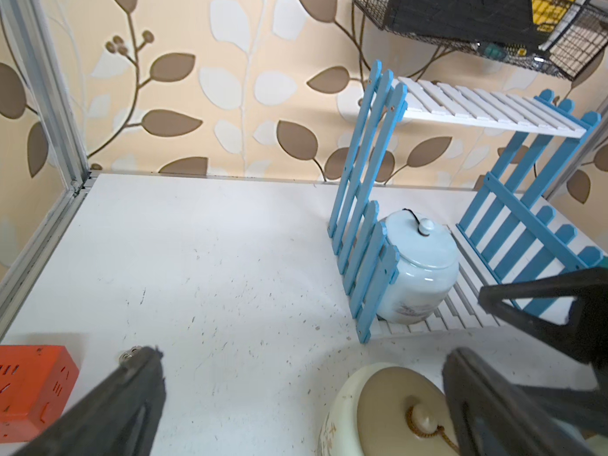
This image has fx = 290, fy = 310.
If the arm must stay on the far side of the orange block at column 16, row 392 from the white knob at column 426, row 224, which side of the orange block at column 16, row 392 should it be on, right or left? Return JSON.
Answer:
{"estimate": "left"}
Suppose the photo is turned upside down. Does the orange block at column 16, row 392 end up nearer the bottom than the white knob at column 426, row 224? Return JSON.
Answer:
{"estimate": "no"}
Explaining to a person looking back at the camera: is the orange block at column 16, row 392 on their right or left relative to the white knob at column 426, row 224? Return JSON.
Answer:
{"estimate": "right"}
